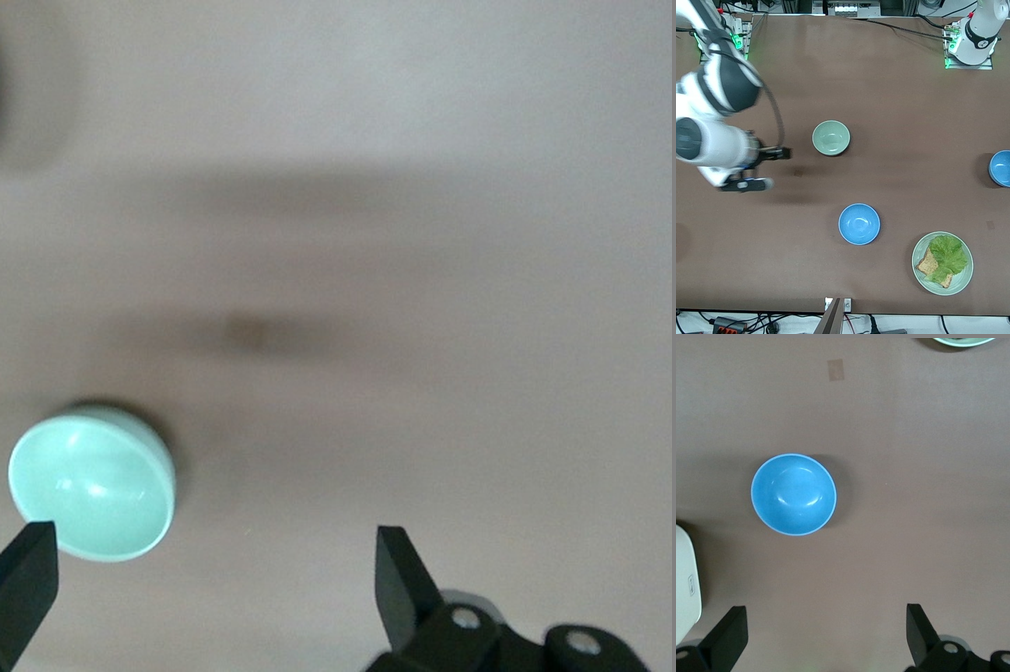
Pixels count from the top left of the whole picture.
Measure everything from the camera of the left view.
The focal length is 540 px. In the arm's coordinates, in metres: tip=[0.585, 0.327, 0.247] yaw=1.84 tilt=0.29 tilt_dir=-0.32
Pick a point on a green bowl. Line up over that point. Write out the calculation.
Green bowl: at (93, 483)
Going straight down, the gripper lands at: (293, 302)
Gap right in the image ≈ -0.165 m
Gap up in the image ≈ -0.159 m
Image right, in the arm's axes = (cos(yaw), sin(yaw)) = (cos(1.84), sin(1.84)) = (-0.266, 0.964)
Image up, in the arm's axes = (-sin(yaw), cos(yaw)) = (-0.964, -0.266)
Move = gap right × image right + gap up × image up = -0.165 × (-0.266, 0.964) + (-0.159) × (-0.964, -0.266) = (0.197, -0.117) m
Target = tip + move = (0.585, 0.327) + (0.197, -0.117) = (0.782, 0.210) m
Distance to move = √(0.197² + (-0.117)²) = 0.229 m
Lined up before moving (within 0.02 m)? 0.229 ≥ 0.02, so no
